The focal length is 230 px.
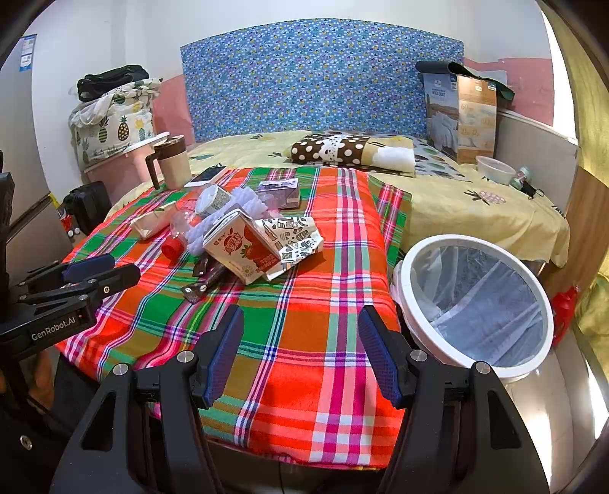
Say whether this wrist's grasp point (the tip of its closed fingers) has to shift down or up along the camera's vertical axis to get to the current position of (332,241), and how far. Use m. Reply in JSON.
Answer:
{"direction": "up", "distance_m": 0.052}

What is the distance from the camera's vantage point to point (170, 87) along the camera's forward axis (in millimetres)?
1195

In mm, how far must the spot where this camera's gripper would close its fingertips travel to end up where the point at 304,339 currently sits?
79

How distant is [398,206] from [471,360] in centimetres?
47.5

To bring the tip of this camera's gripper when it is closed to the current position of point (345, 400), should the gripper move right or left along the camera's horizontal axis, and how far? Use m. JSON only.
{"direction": "right", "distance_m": 0.034}

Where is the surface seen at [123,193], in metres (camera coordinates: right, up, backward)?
(-0.960, 0.324, -1.005)

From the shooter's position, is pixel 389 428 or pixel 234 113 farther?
pixel 234 113

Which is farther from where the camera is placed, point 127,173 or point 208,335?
point 127,173

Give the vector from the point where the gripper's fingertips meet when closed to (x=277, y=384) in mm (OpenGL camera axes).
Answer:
(-17, -65, -31)

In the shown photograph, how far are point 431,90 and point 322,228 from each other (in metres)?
1.325

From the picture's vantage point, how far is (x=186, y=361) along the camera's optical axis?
71 millimetres

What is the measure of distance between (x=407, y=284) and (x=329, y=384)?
14.2cm

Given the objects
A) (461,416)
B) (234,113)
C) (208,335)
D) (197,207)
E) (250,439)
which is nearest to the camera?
(461,416)

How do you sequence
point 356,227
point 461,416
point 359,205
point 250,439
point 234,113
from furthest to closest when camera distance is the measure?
point 234,113 → point 359,205 → point 356,227 → point 250,439 → point 461,416

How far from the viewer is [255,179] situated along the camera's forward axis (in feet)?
1.651

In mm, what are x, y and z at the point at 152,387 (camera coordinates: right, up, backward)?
(-51, -47, -60)

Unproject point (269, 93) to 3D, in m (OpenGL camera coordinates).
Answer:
(-0.179, 1.020, -1.249)

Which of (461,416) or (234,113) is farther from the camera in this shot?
(234,113)

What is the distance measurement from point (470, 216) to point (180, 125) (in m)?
1.806

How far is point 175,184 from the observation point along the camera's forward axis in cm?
52.5

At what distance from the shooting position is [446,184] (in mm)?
686

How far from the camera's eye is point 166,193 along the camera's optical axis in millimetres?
509

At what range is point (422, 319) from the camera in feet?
0.652

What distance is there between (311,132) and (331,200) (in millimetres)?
1154

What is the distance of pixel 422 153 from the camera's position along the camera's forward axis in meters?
1.041

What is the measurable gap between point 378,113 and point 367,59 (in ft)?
1.231

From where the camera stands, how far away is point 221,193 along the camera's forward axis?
28.6 centimetres
